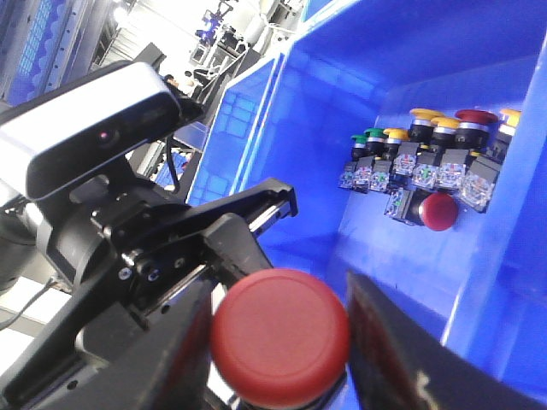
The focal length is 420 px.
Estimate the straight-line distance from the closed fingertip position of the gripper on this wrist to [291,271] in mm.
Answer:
13

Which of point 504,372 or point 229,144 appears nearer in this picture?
point 504,372

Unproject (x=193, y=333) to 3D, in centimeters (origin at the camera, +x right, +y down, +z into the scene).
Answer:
(-1.7, 3.0, 9.1)

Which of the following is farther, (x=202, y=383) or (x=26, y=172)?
(x=26, y=172)

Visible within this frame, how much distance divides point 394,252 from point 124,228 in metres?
0.38

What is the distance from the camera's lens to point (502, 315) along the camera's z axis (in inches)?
7.08

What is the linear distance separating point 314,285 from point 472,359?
0.323 ft

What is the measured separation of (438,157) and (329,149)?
7.59 inches

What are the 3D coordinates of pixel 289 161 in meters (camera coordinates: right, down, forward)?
(0.025, -0.047, 0.578)

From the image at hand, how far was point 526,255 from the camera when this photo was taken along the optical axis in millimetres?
175

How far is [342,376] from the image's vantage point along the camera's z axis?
4.63 inches

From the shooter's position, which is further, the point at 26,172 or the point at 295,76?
the point at 295,76

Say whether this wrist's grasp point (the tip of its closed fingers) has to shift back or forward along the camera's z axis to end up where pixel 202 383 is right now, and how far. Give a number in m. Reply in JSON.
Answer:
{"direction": "back", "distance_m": 0.018}

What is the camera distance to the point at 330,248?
2.006 feet

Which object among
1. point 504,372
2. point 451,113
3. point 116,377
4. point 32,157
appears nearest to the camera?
point 116,377

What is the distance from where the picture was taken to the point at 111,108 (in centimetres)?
16.1

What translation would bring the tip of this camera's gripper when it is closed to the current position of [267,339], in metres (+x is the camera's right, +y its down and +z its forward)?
(-0.004, 0.006, -0.005)

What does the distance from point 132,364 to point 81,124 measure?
0.354 feet

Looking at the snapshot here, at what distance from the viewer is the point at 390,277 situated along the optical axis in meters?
0.48

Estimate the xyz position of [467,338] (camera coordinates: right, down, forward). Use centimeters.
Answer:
(7.9, 5.8, 17.1)

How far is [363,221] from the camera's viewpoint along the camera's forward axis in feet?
1.85

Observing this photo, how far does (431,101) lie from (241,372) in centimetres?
47.4

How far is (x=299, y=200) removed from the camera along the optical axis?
59.1 cm

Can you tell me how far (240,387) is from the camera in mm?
105

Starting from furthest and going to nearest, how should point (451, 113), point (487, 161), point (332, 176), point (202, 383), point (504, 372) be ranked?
point (332, 176) > point (451, 113) > point (487, 161) > point (504, 372) > point (202, 383)

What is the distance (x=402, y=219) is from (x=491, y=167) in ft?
0.52

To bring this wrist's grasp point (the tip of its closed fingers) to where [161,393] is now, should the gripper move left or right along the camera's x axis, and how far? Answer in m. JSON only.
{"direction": "left", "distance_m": 0.020}
